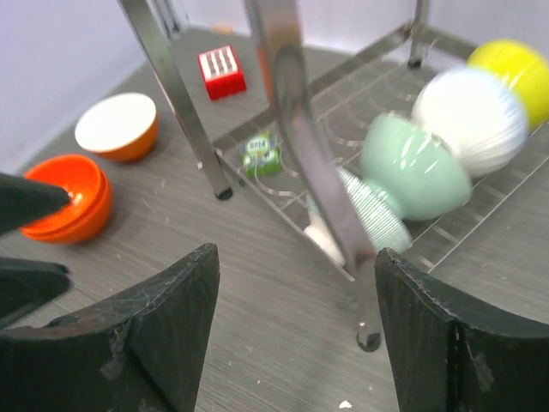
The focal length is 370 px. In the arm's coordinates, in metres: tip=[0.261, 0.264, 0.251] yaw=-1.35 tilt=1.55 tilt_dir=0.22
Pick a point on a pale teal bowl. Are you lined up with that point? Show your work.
Pale teal bowl: pixel (418, 178)
Spot straight below the gripper: (336, 393)
Offset right in the image ≈ 0.086 m
Offset up in the image ≈ 0.138 m
Image right, in the arm's axes = (cos(yaw), sin(yaw)) = (cos(-1.35), sin(-1.35)) = (0.219, -0.976)
Image up, in the arm's axes = (-sin(yaw), cos(yaw)) = (0.976, 0.219)
Move = offset right * image right + offset up * image up = 0.086 * (0.219, -0.976) + 0.138 * (0.976, 0.219) = (0.154, -0.054) m
Target = tip + move = (0.261, 0.264) + (0.154, -0.054) = (0.415, 0.210) m
Length of the move = sqrt(0.154^2 + (-0.054)^2) = 0.163 m
Lined up (within 0.02 m)? 0.163 >= 0.02, so no
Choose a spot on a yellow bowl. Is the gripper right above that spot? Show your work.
Yellow bowl: pixel (506, 57)
Spot straight below the gripper: (336, 393)
Offset right in the image ≈ 0.196 m
Offset up in the image ≈ 0.265 m
Image right, in the arm's axes = (cos(yaw), sin(yaw)) = (cos(-1.35), sin(-1.35)) = (0.219, -0.976)
Image up, in the arm's axes = (-sin(yaw), cos(yaw)) = (0.976, 0.219)
Move = offset right * image right + offset up * image up = 0.196 * (0.219, -0.976) + 0.265 * (0.976, 0.219) = (0.302, -0.133) m
Target = tip + move = (0.261, 0.264) + (0.302, -0.133) = (0.563, 0.131) m
Length of the move = sqrt(0.302^2 + (-0.133)^2) = 0.330 m
Lined up (within 0.02 m)? 0.330 >= 0.02, so no
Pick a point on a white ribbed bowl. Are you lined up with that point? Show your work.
White ribbed bowl: pixel (467, 111)
Spot straight below the gripper: (336, 393)
Offset right in the image ≈ 0.141 m
Offset up in the image ≈ 0.199 m
Image right, in the arm's axes = (cos(yaw), sin(yaw)) = (cos(-1.35), sin(-1.35)) = (0.219, -0.976)
Image up, in the arm's axes = (-sin(yaw), cos(yaw)) = (0.976, 0.219)
Move = offset right * image right + offset up * image up = 0.141 * (0.219, -0.976) + 0.199 * (0.976, 0.219) = (0.225, -0.094) m
Target = tip + move = (0.261, 0.264) + (0.225, -0.094) = (0.486, 0.170) m
Length of the move = sqrt(0.225^2 + (-0.094)^2) = 0.244 m
Lined up (within 0.02 m)? 0.244 >= 0.02, so no
